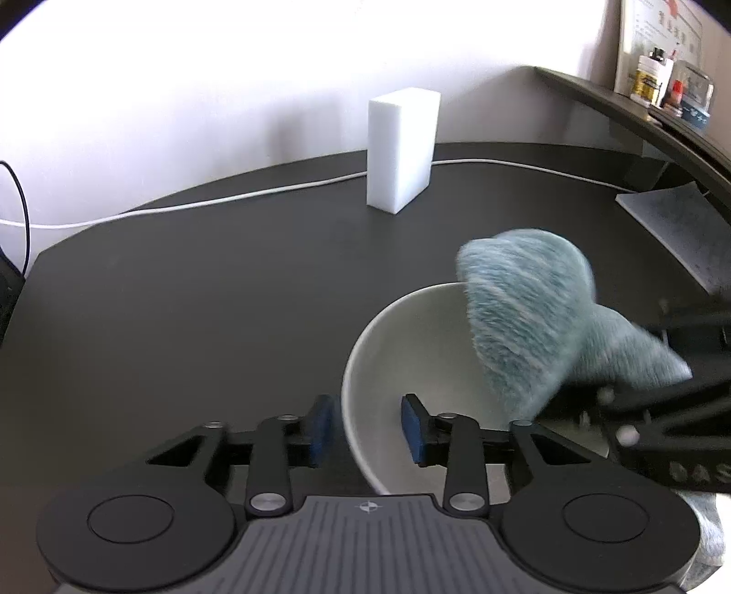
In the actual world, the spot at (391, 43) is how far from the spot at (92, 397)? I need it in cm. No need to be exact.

41

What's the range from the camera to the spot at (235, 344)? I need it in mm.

197

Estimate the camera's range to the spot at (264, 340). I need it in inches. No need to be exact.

8

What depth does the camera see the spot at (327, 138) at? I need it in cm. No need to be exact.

34

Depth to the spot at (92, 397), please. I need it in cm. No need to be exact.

17

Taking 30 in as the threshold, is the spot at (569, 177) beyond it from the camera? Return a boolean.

False

